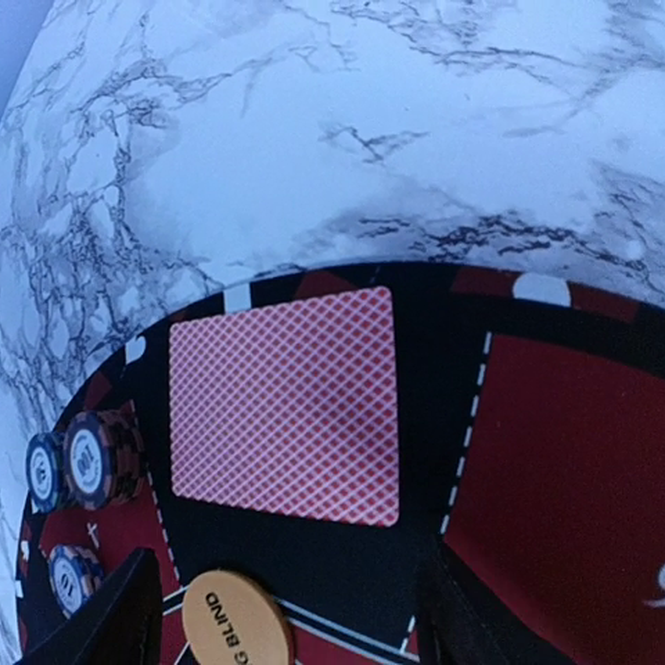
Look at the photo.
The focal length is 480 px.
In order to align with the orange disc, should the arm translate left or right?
Left
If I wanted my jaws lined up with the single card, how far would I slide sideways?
Left: 0.1 cm
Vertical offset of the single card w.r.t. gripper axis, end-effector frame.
Up: 0.5 cm
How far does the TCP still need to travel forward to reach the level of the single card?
About 5.6 cm
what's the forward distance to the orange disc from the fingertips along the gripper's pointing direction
About 1.9 cm
